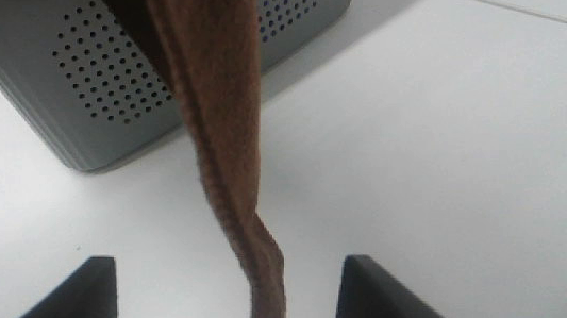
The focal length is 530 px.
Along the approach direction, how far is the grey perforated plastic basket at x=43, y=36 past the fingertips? 0.25 meters
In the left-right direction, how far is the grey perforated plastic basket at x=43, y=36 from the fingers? 0.11 meters to the left
